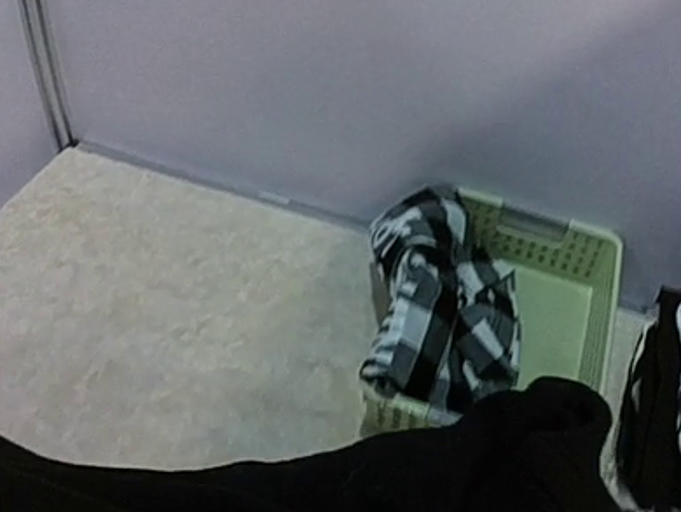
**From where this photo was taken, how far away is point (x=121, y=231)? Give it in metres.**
It's 0.734 m away.

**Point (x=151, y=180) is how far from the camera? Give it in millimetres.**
That's 804 mm.

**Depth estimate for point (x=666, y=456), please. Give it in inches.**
I'd say 15.0 in.

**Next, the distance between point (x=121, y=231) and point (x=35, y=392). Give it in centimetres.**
24.4 cm or so.

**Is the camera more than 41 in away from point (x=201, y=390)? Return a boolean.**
false

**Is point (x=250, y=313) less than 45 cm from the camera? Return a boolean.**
false

